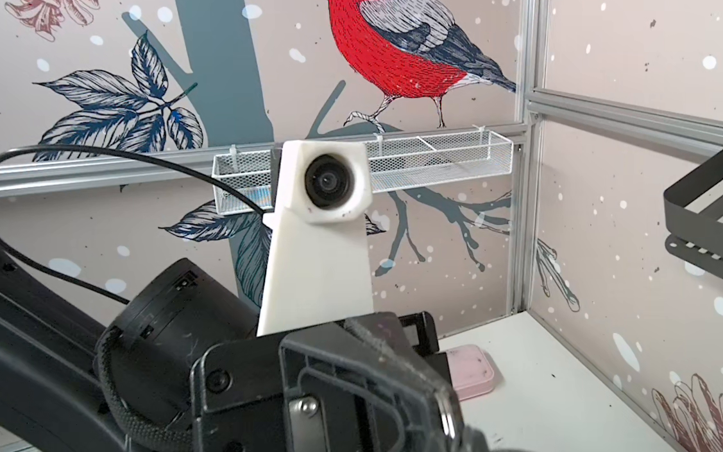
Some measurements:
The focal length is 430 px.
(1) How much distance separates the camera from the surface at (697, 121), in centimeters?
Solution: 43.8
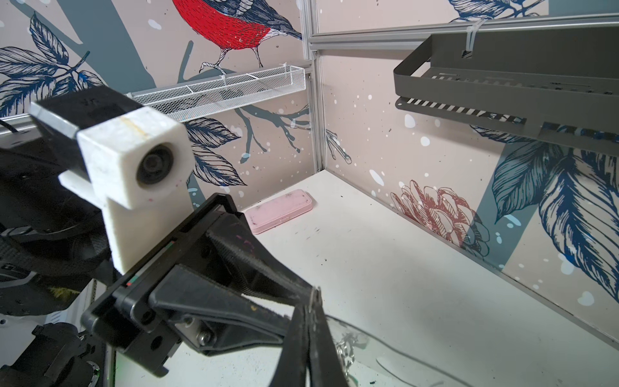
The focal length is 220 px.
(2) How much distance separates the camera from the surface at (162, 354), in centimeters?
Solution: 13.6
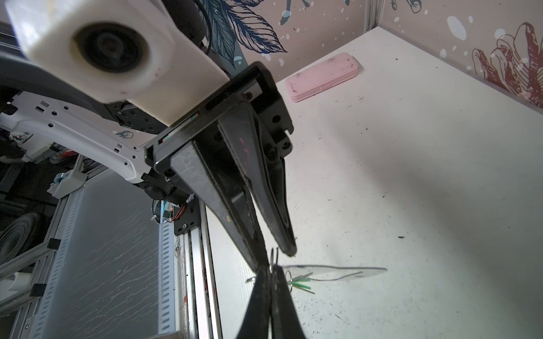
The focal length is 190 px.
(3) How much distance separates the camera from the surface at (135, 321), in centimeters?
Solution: 41.4
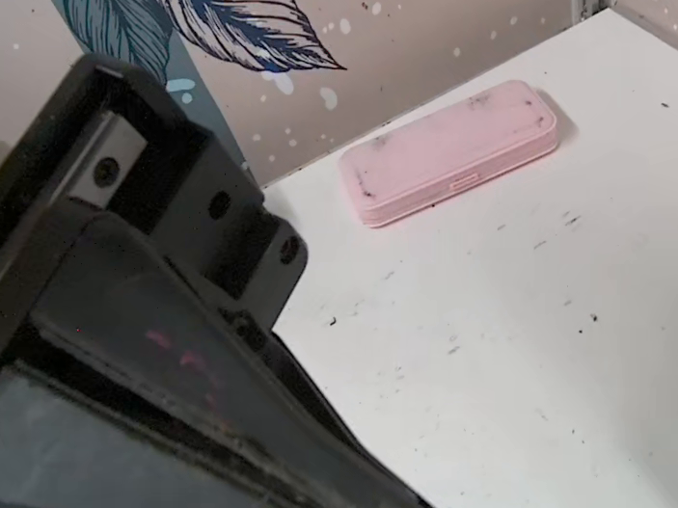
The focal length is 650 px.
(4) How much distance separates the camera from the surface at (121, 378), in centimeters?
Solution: 11.2
